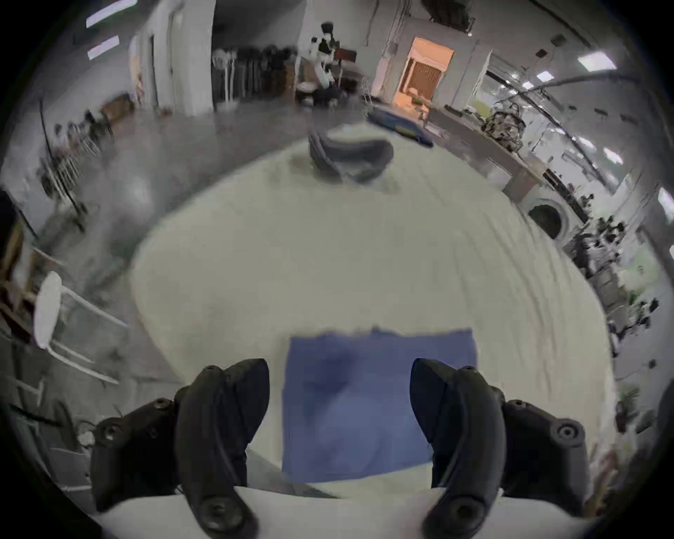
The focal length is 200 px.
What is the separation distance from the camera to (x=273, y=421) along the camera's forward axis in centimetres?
16.3

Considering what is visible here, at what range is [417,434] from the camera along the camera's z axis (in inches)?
6.63

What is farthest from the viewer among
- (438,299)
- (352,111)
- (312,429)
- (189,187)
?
(352,111)

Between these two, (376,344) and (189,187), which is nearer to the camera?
(376,344)

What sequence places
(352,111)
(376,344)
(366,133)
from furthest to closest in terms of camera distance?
1. (352,111)
2. (366,133)
3. (376,344)

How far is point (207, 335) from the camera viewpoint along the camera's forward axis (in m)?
0.189

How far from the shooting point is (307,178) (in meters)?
0.350

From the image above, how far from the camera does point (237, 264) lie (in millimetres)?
240

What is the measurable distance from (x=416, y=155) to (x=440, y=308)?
49.7 centimetres

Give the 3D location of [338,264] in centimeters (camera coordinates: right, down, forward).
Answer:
(0.2, -0.7, 26.8)

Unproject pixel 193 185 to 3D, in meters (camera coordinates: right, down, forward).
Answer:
(-1.152, -0.675, 1.240)

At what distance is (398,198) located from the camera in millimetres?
372

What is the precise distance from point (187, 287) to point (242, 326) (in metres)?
0.095

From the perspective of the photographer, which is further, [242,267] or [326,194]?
[326,194]

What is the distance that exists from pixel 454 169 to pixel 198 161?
6.548ft

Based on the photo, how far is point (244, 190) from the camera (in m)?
0.309

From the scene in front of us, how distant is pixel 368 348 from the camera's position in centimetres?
21.7

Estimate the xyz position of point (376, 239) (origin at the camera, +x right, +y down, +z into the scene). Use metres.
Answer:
(0.061, -0.048, 0.304)

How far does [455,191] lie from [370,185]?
27.7 cm

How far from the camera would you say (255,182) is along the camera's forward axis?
0.323 m

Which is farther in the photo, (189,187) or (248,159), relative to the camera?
(248,159)

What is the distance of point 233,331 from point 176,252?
153 mm

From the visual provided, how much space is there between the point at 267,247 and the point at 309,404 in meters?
0.201
